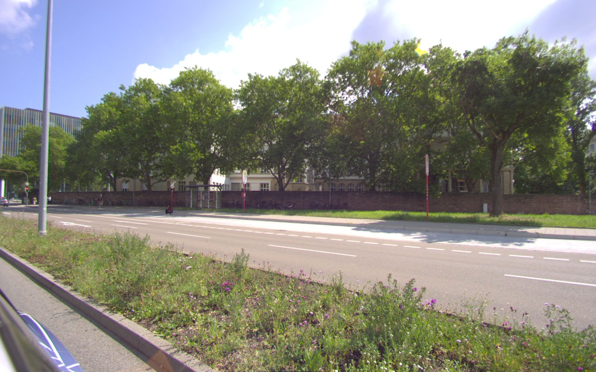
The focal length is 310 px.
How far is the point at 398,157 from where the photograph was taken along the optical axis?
33013mm

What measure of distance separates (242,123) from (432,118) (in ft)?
76.6

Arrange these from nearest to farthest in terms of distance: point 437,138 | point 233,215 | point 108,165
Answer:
point 233,215 → point 437,138 → point 108,165

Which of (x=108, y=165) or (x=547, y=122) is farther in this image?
(x=108, y=165)

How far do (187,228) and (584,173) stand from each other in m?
58.1

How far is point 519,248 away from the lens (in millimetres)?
9463

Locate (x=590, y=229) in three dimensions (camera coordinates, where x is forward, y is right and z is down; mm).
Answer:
(12370, 11867, 1727)

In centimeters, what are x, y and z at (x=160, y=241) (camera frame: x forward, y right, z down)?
(1022, -440, 180)

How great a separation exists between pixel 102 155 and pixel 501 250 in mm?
45495

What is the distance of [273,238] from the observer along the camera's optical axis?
39.0 feet

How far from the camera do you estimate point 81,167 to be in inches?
1643

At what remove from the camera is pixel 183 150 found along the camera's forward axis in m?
34.3

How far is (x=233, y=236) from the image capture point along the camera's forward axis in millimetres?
12429

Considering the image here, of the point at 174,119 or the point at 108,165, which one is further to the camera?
the point at 108,165

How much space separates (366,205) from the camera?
36213 mm

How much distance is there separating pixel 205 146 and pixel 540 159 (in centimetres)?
3908

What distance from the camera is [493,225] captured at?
1460 centimetres

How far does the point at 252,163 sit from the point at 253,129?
22.6ft

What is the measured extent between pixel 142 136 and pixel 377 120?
2697cm

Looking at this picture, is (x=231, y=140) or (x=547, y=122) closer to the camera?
(x=547, y=122)

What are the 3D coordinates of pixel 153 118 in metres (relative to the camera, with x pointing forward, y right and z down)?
(38.14, -17.22, -7.91)

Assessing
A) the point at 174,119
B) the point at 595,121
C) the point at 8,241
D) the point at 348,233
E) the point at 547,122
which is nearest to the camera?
the point at 8,241

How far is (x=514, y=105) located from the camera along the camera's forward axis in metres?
16.2
